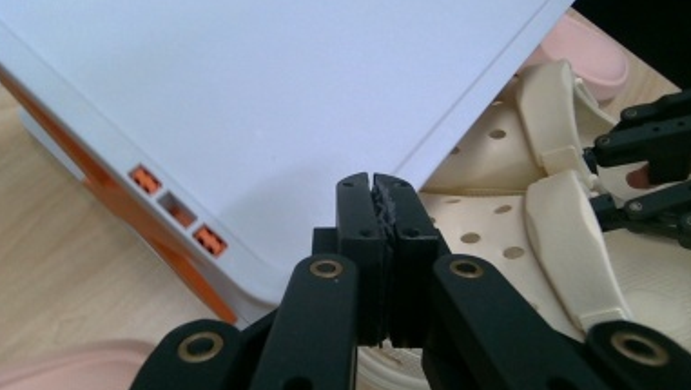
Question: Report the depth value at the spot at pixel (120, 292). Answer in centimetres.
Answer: The spot at pixel (120, 292) sits about 25.0cm away.

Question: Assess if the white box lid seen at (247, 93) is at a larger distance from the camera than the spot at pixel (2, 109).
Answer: No

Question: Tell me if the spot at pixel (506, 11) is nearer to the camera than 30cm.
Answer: Yes

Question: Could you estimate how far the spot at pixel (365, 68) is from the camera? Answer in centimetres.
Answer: I'd estimate 15.5cm.

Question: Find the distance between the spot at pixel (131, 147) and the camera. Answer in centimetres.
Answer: 10.9cm, roughly.

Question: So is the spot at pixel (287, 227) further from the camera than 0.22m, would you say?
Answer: No

